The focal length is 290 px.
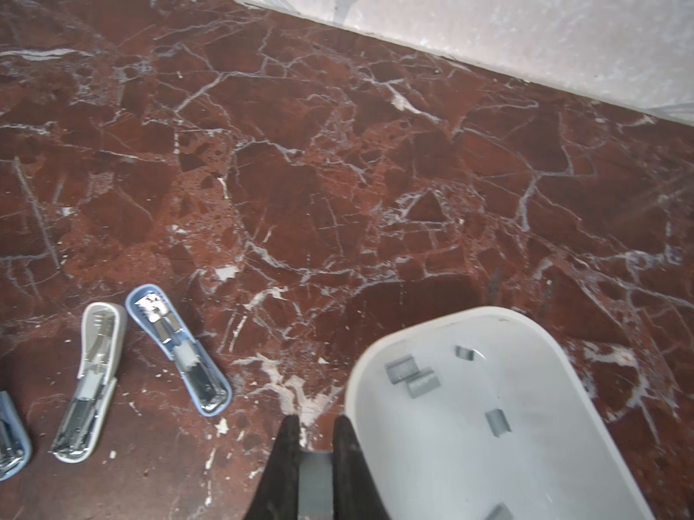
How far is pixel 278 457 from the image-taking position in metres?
0.071

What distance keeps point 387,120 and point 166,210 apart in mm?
275

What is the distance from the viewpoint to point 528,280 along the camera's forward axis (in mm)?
324

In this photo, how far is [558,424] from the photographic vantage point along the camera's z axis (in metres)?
0.237

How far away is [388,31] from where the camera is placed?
0.448 m

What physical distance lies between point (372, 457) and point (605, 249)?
32.4cm

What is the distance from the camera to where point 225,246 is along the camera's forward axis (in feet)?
0.914

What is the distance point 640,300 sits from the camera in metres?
0.338

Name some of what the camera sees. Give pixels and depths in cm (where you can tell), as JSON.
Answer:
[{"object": "white stapler", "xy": [91, 382], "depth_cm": 20.4}, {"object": "white tray", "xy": [361, 360]}]

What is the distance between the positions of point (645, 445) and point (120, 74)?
0.648 metres

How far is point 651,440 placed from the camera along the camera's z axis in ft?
0.941

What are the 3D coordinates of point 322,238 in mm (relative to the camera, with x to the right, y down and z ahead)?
(-27, -21, 300)

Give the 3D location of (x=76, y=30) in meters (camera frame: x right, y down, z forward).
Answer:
(-0.354, -0.282, 0.345)

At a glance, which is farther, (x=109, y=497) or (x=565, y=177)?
(x=565, y=177)

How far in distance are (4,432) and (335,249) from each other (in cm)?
29.5

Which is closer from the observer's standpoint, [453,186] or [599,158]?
[453,186]

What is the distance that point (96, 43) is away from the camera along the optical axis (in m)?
0.342

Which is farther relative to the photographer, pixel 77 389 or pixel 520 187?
pixel 520 187
